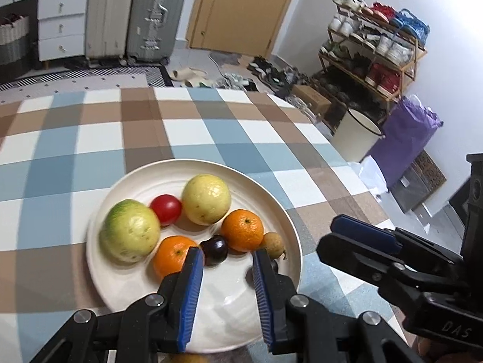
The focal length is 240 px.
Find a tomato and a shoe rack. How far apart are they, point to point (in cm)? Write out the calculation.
Tomato: pixel (167, 207), depth ≈ 21.7 cm
Shoe rack: pixel (407, 71), depth ≈ 102.4 cm
Offset in the image plane ≈ 137.6 cm
Depth offset = 102.4 - 21.7 = 80.7 cm
Distance = √(offset in the image plane² + depth offset²) = √(137.6² + 80.7²) = 159.5 cm
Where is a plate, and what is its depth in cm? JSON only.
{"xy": [227, 317], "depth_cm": 18.9}
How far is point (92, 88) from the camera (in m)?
1.15
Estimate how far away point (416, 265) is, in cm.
14.2
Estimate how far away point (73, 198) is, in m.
0.22
